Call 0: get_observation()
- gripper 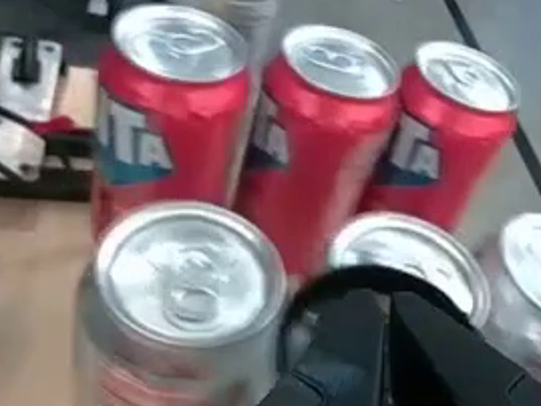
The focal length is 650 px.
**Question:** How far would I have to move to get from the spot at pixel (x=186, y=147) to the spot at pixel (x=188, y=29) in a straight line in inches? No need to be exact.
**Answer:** 2

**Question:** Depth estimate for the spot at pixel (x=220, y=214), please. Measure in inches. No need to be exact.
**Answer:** 8

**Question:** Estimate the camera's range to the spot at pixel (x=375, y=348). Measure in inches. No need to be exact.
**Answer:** 3

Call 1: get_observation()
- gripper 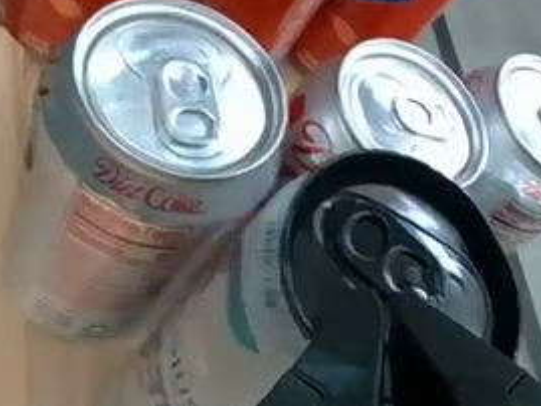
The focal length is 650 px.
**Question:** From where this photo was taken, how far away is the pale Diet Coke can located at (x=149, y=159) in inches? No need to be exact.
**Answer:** 6

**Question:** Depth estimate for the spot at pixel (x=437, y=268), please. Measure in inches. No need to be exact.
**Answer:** 5

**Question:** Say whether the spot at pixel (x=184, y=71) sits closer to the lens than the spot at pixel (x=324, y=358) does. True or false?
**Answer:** false

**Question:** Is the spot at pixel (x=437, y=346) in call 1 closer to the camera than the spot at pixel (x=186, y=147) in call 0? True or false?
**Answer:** true

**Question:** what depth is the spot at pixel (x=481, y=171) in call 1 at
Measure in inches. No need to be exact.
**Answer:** 8

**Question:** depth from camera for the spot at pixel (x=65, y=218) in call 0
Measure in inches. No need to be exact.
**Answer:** 21

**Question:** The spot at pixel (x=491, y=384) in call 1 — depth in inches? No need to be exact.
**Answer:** 3

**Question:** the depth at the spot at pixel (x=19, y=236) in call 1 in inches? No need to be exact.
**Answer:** 8

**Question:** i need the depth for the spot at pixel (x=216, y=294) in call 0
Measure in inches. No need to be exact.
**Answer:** 7

